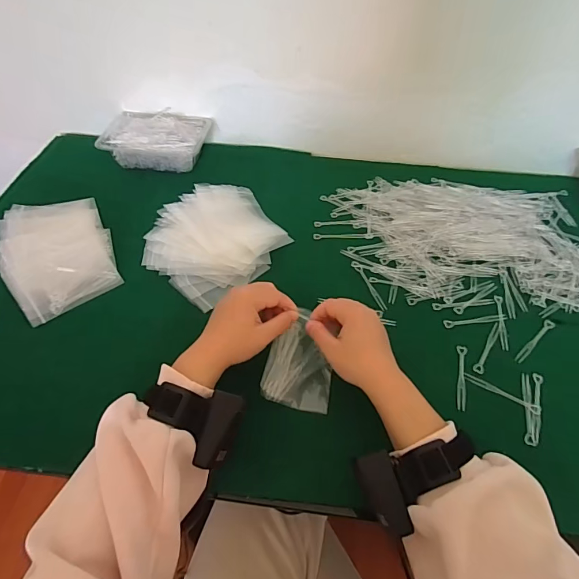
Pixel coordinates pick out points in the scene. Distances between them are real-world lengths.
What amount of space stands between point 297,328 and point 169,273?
0.205 meters

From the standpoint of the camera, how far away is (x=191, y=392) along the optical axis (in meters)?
0.390

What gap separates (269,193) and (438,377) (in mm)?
402

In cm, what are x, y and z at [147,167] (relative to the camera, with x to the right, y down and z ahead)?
(-25.1, -21.6, 72.4)

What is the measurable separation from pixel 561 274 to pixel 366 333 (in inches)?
13.54

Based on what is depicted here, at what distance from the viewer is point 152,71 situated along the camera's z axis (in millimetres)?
719

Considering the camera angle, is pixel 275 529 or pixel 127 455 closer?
pixel 127 455

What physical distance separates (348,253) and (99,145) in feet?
1.513

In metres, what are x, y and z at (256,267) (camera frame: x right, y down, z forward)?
(-0.046, -0.031, 0.580)

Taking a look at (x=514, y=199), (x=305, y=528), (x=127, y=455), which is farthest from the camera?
(x=514, y=199)

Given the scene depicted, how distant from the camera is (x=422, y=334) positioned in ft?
1.705

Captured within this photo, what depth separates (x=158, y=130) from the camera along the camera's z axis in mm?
717

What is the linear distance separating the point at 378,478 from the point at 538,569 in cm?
13.0

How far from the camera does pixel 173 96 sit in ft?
2.428

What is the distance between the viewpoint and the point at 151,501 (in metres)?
0.340

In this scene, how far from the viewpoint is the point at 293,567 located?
1.651 ft

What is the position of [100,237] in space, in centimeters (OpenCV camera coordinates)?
(-27.0, -7.5, 58.5)

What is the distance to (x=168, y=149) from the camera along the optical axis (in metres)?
0.695

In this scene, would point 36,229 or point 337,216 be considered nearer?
point 36,229

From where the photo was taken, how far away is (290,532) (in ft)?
1.731

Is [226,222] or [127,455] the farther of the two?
[226,222]

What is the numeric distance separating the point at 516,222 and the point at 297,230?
0.334 meters

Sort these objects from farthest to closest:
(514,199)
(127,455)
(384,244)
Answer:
(514,199) > (384,244) > (127,455)
